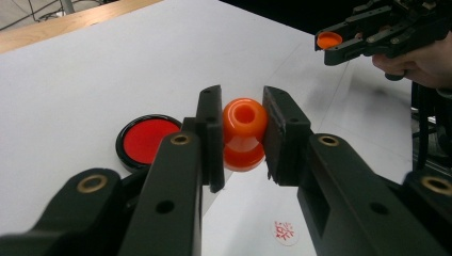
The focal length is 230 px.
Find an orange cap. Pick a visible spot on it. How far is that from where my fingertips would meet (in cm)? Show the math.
Where the fingertips would meet: at (236, 118), depth ≈ 10.8 cm
Orange cap: at (328, 38), depth ≈ 27.3 cm
Forward = object depth − fingertip depth = 27.3 − 10.8 = 16.5 cm
Right of the fingertips ≈ 11.7 cm
Down from the fingertips ≈ -10.1 cm
Distance = √(forward² + right² + down²) = √(16.5² + 11.7² + (-10.1)²) = 22.6 cm
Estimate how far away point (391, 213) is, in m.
0.048
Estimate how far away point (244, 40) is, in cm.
41.6
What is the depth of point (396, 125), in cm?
30.8
